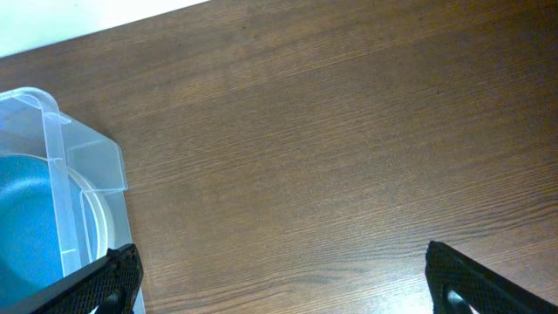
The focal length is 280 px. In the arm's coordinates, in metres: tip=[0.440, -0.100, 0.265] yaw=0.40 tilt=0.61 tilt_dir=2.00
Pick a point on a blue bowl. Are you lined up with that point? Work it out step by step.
Blue bowl: at (30, 249)
Spot straight below the gripper: (281, 221)
Gap right in the image ≈ -0.304 m
Gap up in the image ≈ -0.034 m
Image right, in the arm's axes = (cos(yaw), sin(yaw)) = (cos(0.40), sin(0.40)) = (0.921, 0.389)
Image up, in the arm's axes = (-sin(yaw), cos(yaw)) = (-0.389, 0.921)
Move = gap right · image right + gap up · image up = -0.304 · (0.921, 0.389) + (-0.034) · (-0.389, 0.921) = (-0.267, -0.150) m
New position = tip + move = (0.440, -0.100) + (-0.267, -0.150) = (0.173, -0.250) m
Distance to move = √((-0.267)² + (-0.150)²) = 0.306 m
Lined up (within 0.02 m)? 0.306 ≥ 0.02, so no
